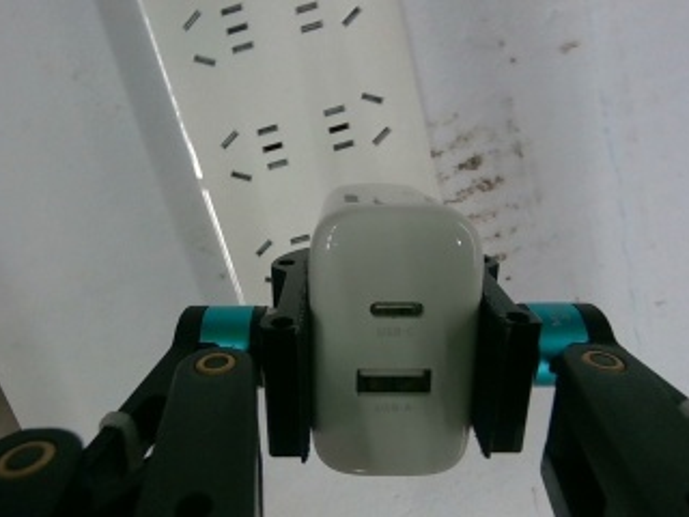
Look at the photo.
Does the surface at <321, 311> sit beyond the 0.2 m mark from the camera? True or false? false
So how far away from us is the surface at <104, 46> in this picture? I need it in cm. Estimated at 18.6 cm.
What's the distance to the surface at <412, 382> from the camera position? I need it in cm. Its depth is about 8.9 cm.
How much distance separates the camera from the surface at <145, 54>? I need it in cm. Roughly 18.7 cm.
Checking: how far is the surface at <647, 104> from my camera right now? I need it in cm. It's roughly 20.0 cm from the lens.
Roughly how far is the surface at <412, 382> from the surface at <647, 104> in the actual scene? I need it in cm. My estimate is 18.3 cm.
